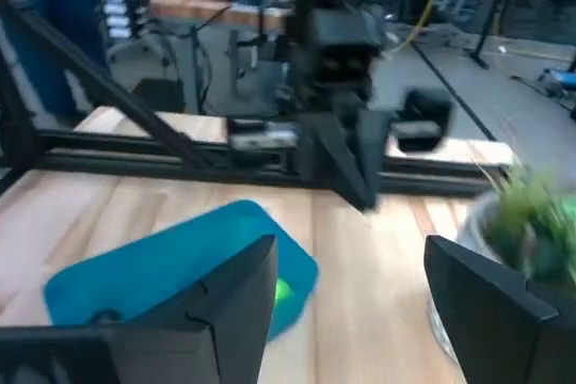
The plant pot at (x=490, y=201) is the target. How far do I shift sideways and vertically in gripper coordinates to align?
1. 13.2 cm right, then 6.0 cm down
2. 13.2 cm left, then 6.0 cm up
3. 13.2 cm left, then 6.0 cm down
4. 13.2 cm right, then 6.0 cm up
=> 1
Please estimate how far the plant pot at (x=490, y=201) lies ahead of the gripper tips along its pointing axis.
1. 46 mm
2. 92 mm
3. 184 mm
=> 3
